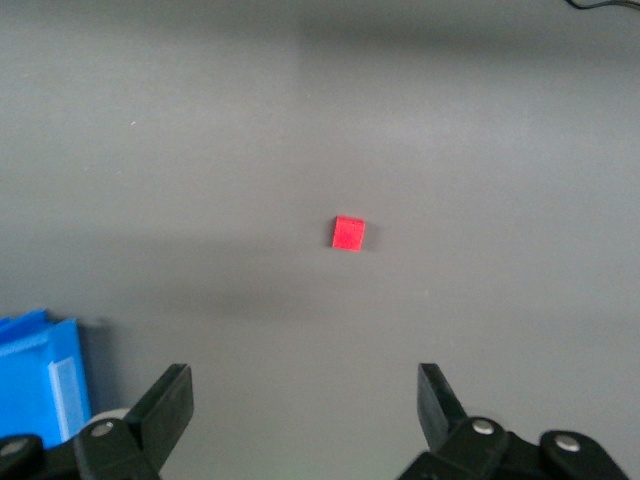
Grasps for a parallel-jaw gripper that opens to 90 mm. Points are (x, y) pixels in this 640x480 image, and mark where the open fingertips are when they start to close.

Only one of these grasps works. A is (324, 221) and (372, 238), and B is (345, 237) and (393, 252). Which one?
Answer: A

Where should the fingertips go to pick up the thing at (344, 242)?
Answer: [[326, 227], [368, 234]]

